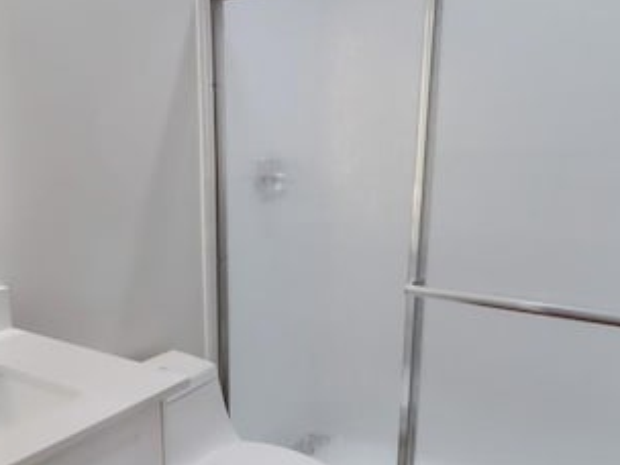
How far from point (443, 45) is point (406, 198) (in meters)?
0.65

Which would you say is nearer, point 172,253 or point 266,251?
point 172,253

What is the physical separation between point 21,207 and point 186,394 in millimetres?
644

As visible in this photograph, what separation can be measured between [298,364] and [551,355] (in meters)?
0.98

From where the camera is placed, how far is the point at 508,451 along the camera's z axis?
7.81ft

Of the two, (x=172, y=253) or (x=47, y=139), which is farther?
(x=172, y=253)

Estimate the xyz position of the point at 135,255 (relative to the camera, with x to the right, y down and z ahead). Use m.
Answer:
(-0.50, 0.07, 1.78)

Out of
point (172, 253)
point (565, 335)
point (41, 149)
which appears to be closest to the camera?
point (41, 149)

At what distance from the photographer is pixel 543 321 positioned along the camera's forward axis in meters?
2.28

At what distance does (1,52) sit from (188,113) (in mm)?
634

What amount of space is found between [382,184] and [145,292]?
110cm

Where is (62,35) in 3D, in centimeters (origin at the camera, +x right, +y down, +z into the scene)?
(-60, -47, 154)

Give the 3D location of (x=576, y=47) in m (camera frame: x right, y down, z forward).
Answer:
(0.88, -0.61, 2.22)

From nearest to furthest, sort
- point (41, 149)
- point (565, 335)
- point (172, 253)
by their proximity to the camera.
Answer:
point (41, 149) < point (172, 253) < point (565, 335)

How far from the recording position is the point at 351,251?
2.61m

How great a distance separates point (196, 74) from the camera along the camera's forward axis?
1972mm

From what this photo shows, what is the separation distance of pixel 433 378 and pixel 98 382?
1.55 meters

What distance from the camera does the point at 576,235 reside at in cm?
228

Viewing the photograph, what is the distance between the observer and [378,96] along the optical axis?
8.25 feet

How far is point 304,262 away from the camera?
2.60m

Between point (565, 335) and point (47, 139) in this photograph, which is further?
point (565, 335)

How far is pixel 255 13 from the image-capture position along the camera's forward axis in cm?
210

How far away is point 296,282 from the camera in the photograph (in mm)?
2574
